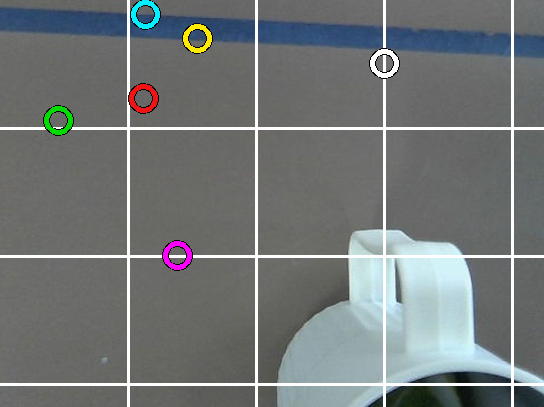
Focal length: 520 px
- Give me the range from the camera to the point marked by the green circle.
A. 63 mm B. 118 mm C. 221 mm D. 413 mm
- C. 221 mm
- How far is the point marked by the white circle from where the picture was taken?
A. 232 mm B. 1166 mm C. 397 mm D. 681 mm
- A. 232 mm
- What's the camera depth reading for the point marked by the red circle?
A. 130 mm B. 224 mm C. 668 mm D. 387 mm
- B. 224 mm
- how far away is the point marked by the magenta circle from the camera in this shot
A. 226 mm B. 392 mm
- A. 226 mm
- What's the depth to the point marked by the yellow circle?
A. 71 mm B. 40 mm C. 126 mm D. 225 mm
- D. 225 mm
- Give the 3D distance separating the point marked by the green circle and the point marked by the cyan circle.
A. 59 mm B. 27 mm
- A. 59 mm
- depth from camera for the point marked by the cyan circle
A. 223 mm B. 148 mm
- A. 223 mm
